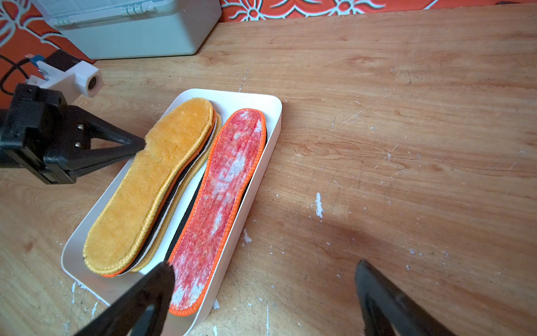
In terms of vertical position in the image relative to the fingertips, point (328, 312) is further down.
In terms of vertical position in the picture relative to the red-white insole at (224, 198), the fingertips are further down.
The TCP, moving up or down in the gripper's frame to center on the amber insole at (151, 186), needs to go 4 centimetres down.
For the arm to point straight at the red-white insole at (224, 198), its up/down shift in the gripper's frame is 4 centimetres down.
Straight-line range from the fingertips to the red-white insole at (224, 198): 13 centimetres.
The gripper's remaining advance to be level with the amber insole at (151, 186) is 14 centimetres.
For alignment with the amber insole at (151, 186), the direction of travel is left.
